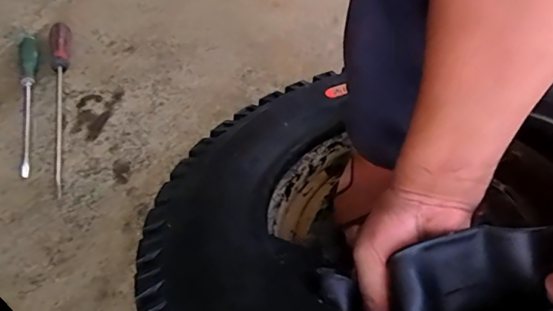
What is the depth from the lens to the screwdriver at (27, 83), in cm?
79.5
